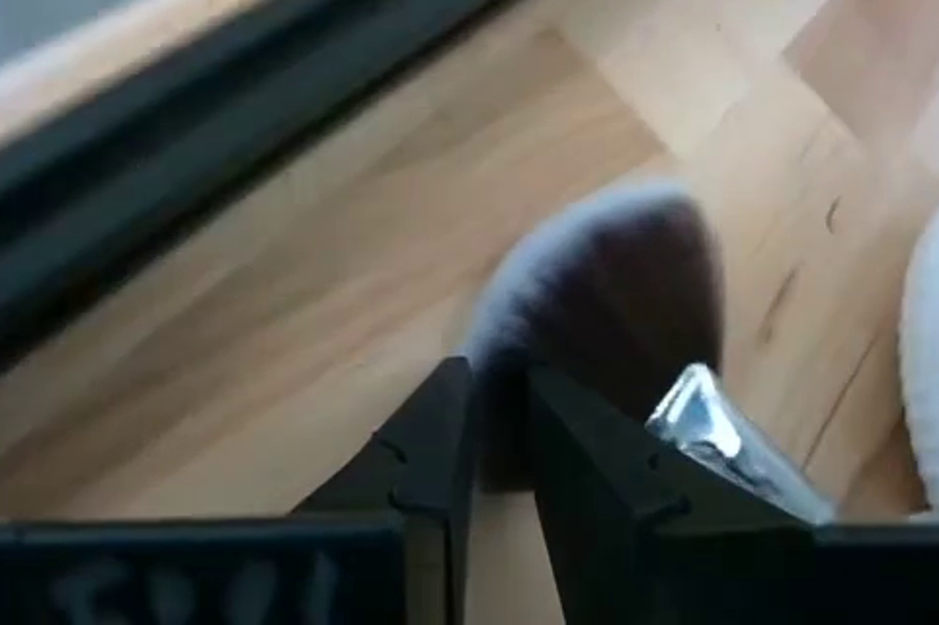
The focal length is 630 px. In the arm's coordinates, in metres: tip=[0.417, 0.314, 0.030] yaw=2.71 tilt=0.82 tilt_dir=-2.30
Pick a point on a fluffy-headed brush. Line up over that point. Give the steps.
Fluffy-headed brush: at (617, 303)
Spot straight below the gripper: (499, 392)
Offset right in the picture ≈ 0.025 m
Offset up in the picture ≈ 0.019 m
Picture right, in the arm's axes = (cos(yaw), sin(yaw)) = (cos(2.71), sin(2.71)) = (-0.908, 0.418)
Picture up, in the arm's axes = (-sin(yaw), cos(yaw)) = (-0.418, -0.908)
Move = offset right · picture right + offset up · picture up = 0.025 · (-0.908, 0.418) + 0.019 · (-0.418, -0.908) = (-0.031, -0.007) m
New position = tip + move = (0.417, 0.314) + (-0.031, -0.007) = (0.386, 0.307) m
Length of the move = √((-0.031)² + (-0.007)²) = 0.032 m
Lined up before the move (within 0.02 m)? 0.032 ≥ 0.02, so no
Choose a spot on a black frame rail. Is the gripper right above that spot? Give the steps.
Black frame rail: at (209, 139)
Spot straight below the gripper: (499, 392)
Offset right in the picture ≈ -0.054 m
Offset up in the picture ≈ 0.030 m
Picture right, in the arm's axes = (cos(yaw), sin(yaw)) = (cos(2.71), sin(2.71)) = (-0.908, 0.418)
Picture up, in the arm's axes = (-sin(yaw), cos(yaw)) = (-0.418, -0.908)
Move = offset right · picture right + offset up · picture up = -0.054 · (-0.908, 0.418) + 0.030 · (-0.418, -0.908) = (0.036, -0.050) m
New position = tip + move = (0.417, 0.314) + (0.036, -0.050) = (0.453, 0.264) m
Length of the move = √(0.036² + (-0.050)²) = 0.062 m
Lined up (within 0.02 m)? 0.062 ≥ 0.02, so no
